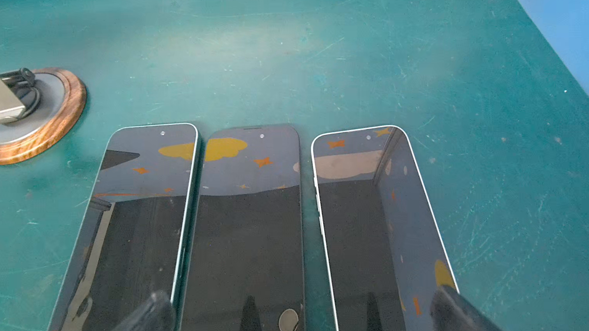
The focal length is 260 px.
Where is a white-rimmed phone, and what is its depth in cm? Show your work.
Pixel: (386, 258)
Endpoints: (329, 274), (447, 257)
Apparent span = sqrt((447 - 329)^2 + (274 - 257)^2) = 119 px
Physical span ≈ 7.1 cm
Depth = focal length * physical span / apparent span = 260 * 7.1 / 119 = 15.5 cm
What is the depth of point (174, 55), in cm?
25.9
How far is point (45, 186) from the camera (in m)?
0.198
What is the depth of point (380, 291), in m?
0.151
